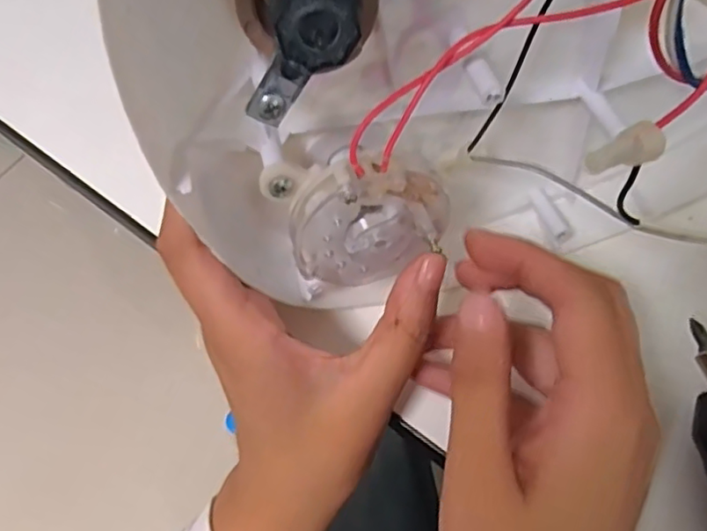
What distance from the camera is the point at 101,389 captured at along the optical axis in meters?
1.44

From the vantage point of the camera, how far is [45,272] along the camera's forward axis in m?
1.29

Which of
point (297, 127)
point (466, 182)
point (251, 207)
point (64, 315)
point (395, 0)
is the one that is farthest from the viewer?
point (64, 315)

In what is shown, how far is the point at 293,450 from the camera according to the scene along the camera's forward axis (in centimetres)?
21.0

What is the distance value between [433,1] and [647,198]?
137 mm

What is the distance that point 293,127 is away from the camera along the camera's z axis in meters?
0.19

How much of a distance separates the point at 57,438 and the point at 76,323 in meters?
0.28

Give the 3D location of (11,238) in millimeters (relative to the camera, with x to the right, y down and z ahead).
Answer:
(-667, -52, 1209)

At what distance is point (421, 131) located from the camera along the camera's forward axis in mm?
216

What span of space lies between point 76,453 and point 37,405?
15.3 centimetres

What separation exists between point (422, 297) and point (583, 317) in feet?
0.16

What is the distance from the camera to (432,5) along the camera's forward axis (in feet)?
0.58

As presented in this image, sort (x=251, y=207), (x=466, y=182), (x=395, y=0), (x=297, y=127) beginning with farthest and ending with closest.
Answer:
(x=466, y=182) > (x=251, y=207) > (x=297, y=127) > (x=395, y=0)

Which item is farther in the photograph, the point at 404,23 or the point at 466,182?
the point at 466,182

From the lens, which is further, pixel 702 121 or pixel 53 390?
pixel 53 390

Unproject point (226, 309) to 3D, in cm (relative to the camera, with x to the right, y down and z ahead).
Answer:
(-4.0, 1.4, 19.5)

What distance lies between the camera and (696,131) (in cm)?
24.7

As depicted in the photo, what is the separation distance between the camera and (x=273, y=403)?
0.20 metres

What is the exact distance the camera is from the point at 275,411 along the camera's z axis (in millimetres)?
205

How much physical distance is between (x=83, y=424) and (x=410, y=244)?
4.715 feet

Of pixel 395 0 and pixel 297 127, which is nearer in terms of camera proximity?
pixel 395 0

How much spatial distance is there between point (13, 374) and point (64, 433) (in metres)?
0.19

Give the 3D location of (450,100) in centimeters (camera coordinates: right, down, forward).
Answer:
(3.2, -5.5, 20.6)
